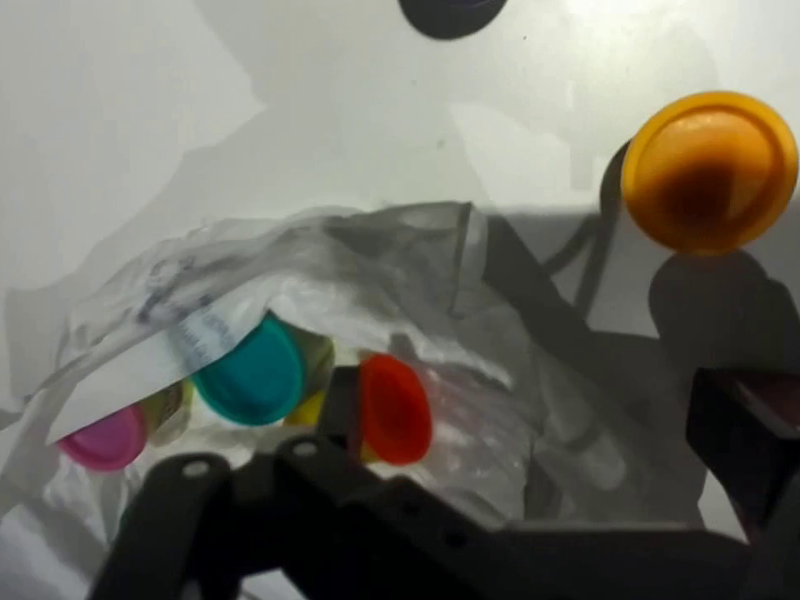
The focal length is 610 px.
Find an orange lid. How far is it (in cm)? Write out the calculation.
Location: (710, 172)
Edge pixels: (653, 115), (767, 229)
Size in pixels = sqrt((767 - 653)^2 + (229 - 115)^2) = 161 px
Actual size ≈ 5.1 cm
Depth = focal length * actual size / size in pixels = 610 * 5.1 / 161 = 19.3 cm
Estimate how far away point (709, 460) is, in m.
0.150
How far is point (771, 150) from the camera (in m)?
0.187
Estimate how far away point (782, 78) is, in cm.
22.7
